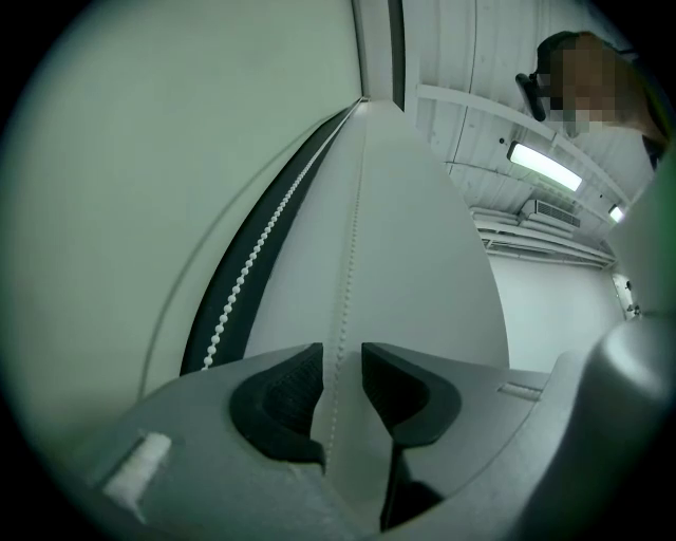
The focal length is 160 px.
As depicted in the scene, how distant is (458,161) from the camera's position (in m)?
1.152

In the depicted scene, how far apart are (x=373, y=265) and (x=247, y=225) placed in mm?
133

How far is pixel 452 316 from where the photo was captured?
117mm

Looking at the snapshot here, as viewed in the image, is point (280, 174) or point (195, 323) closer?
point (195, 323)

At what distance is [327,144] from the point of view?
28.0cm

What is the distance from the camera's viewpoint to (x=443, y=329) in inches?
4.49

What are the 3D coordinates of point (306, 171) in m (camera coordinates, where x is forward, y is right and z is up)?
(0.214, -0.045, 0.144)

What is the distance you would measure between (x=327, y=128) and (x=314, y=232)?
1.073ft

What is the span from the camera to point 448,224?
0.147m

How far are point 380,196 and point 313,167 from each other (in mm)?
128

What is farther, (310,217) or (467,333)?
(310,217)

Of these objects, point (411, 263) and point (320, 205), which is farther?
point (320, 205)

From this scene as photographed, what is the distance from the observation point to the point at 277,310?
136 mm

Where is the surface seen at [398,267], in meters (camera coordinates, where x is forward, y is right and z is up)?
(0.137, 0.055, 0.001)

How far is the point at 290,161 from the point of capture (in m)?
0.218

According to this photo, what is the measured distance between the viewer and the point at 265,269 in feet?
0.481

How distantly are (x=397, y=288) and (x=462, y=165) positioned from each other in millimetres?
1884

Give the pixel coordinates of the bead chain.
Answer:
(353, 248)
